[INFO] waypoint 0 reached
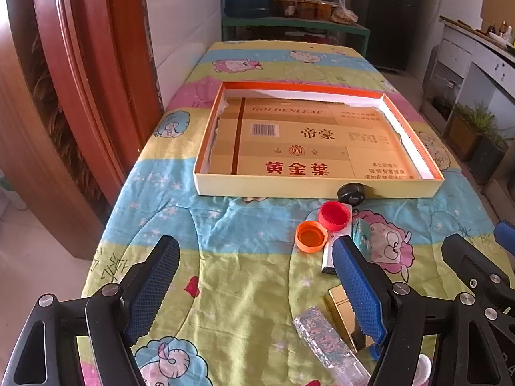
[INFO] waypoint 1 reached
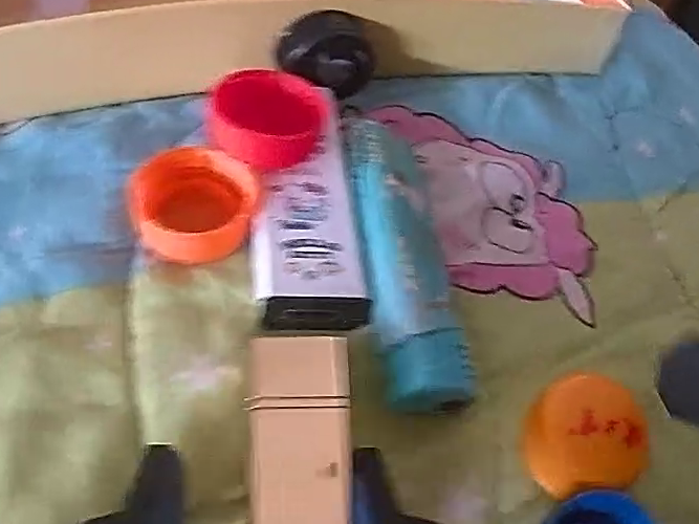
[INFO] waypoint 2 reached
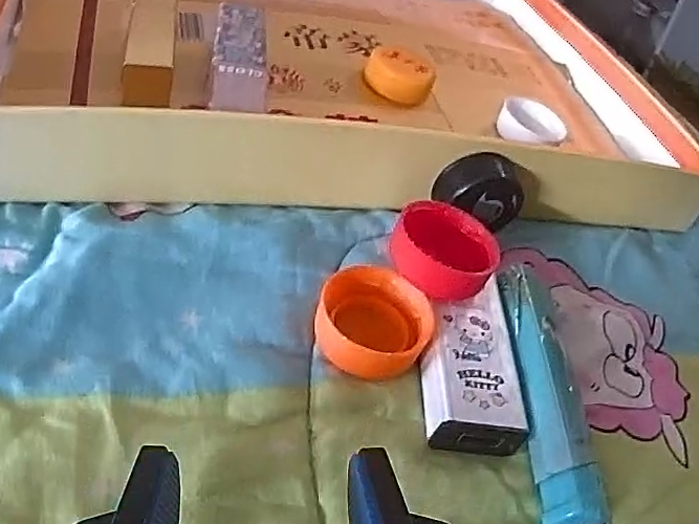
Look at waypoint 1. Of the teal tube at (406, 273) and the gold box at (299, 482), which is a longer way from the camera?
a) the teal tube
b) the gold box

a)

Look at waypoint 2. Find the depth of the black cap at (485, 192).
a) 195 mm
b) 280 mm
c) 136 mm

a)

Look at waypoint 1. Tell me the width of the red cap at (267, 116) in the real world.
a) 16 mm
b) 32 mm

b)

